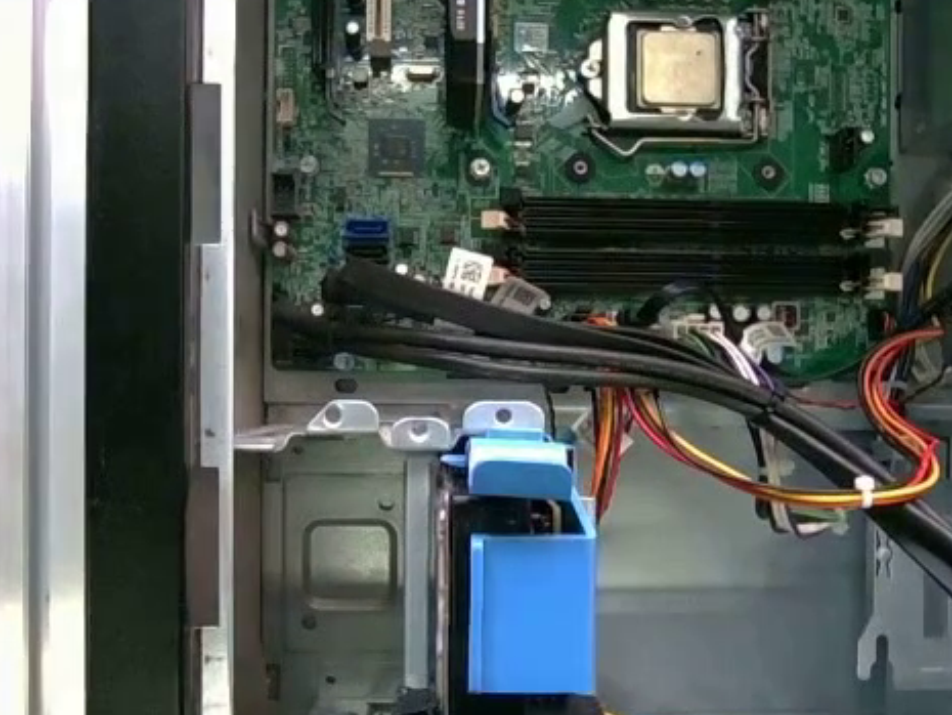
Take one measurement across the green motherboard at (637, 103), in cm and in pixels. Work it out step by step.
Actual size ≈ 24.4 cm
Endpoints: (271, 103), (891, 103)
Size in the image = 891 − 271 = 620 px
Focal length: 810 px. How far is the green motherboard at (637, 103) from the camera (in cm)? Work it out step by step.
Depth = focal length × actual size ÷ size in the image = 810 × 24.4 ÷ 620 = 31.9 cm
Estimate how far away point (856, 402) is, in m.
0.312
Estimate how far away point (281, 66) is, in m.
0.308
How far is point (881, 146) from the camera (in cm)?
31.9
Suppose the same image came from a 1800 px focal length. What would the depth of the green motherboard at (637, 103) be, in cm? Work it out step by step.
Depth = focal length × actual size ÷ size in the image = 1800 × 24.4 ÷ 620 = 70.8 cm
